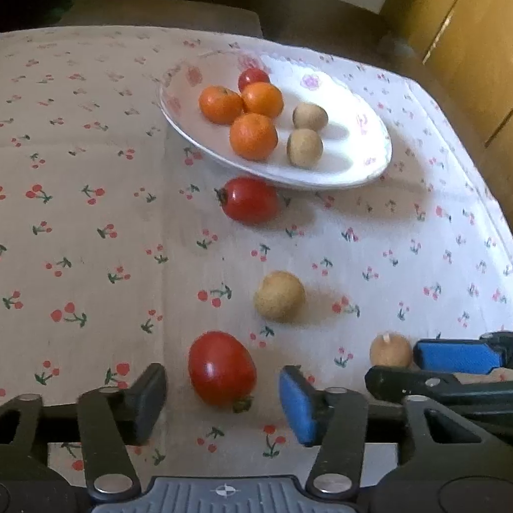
### Tell me how far into the scene the white flowered plate at (357,145) sits, measured from the camera.
0.278 m.

### How wide does the hand have to open to take the red tomato at (221,370)?
0.027 m.

